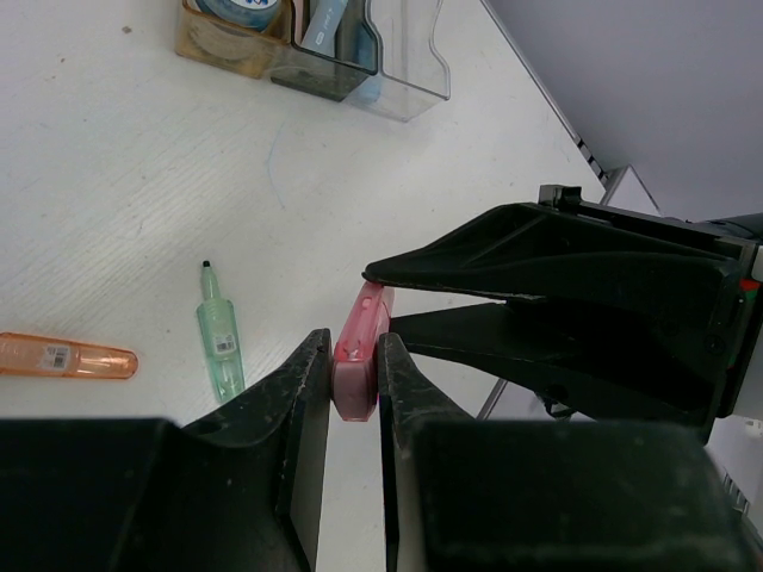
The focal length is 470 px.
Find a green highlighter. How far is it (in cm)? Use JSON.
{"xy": [216, 310], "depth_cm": 36.5}
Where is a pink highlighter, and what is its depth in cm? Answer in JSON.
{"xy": [353, 380], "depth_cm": 13.5}
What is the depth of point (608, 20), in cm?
57.2
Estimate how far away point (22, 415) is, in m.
0.30
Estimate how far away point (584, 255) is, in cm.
15.8
